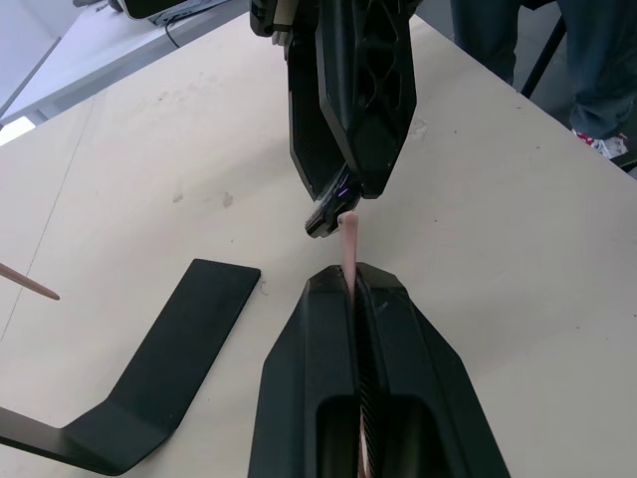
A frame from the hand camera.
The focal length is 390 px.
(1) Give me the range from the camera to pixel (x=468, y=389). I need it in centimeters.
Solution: about 6.1 centimeters
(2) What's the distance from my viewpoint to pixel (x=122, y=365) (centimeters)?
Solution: about 22.6 centimeters
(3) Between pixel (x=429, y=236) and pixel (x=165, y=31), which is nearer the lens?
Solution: pixel (x=429, y=236)
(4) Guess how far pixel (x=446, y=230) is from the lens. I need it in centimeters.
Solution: about 19.6 centimeters
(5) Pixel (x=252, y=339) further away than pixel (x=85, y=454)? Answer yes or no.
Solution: yes
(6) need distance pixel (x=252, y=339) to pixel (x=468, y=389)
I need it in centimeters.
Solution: about 15.4 centimeters
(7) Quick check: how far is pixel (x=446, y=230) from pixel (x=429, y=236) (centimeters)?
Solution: about 0.9 centimeters
